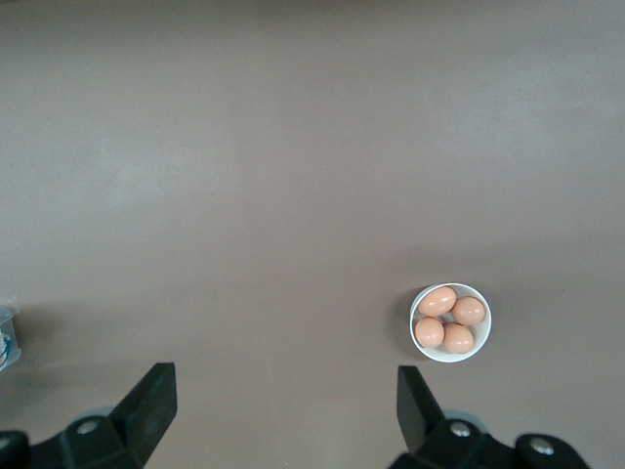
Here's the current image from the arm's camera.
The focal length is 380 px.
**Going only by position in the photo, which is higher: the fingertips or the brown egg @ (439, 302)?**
the brown egg @ (439, 302)

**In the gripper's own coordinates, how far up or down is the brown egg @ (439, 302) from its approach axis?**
down by 79mm

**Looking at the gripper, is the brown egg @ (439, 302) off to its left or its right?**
right

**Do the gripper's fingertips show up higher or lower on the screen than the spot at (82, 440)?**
higher

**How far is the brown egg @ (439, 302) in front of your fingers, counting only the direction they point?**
368mm

